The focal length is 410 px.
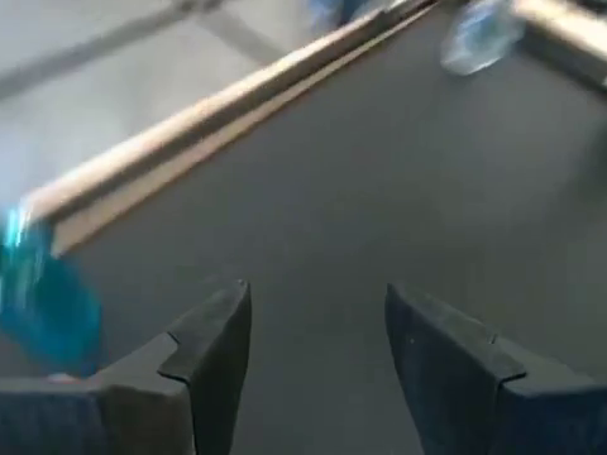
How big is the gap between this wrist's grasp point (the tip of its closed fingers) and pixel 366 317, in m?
0.265

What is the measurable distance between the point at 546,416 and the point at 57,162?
1637 mm

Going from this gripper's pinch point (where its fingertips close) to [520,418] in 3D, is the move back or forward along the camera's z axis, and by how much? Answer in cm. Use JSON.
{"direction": "back", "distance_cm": 5.3}

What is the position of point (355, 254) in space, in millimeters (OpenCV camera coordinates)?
(50, 26, 396)

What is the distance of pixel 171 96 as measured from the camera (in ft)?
5.387

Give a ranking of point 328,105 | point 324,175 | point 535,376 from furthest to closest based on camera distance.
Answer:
point 328,105 > point 324,175 > point 535,376

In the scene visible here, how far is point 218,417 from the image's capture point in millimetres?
71

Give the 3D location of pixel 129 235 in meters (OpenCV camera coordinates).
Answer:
(-0.160, 0.008, 0.369)

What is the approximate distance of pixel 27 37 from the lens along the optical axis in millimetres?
1699

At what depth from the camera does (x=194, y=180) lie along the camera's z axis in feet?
1.354

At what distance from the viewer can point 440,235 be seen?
1.391 feet

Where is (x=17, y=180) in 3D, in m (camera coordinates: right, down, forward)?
(-0.971, -0.161, 1.337)

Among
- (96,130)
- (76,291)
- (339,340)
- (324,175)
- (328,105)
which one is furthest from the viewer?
(96,130)

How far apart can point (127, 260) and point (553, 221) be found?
0.443 meters

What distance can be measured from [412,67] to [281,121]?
220 millimetres

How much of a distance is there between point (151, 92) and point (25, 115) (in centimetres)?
46.7

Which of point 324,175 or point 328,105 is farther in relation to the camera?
point 328,105

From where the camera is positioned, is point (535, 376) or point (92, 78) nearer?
point (535, 376)

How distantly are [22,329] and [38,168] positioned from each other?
137.8 centimetres

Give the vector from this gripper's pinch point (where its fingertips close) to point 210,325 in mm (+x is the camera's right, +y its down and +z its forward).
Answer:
(-23, -2, -35)

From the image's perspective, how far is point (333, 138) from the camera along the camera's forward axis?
475mm

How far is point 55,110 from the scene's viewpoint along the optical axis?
1514 mm

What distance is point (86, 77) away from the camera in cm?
163.0

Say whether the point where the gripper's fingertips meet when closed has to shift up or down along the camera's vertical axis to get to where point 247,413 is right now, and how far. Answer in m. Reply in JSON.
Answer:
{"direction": "down", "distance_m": 0.122}

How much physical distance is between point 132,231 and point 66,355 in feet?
0.400

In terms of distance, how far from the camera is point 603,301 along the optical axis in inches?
16.21

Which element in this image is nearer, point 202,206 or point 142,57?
point 202,206
